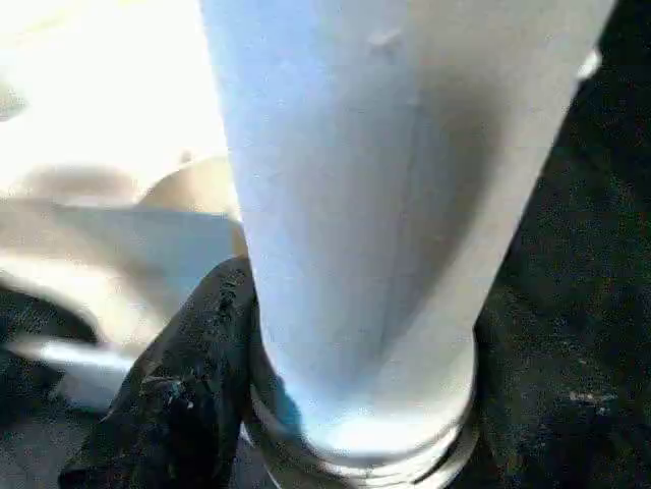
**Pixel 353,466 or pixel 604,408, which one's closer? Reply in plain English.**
Pixel 604,408 is nearer the lens.

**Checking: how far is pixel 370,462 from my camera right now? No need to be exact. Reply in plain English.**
I'd estimate 8cm.

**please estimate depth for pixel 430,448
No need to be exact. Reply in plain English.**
It's 8cm away.

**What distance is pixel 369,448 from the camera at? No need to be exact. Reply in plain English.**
Estimated at 8cm.

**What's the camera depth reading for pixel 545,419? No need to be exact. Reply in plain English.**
Estimated at 6cm.

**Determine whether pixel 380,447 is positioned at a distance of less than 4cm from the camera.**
nope

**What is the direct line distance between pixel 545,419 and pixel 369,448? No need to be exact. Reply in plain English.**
Around 3cm.

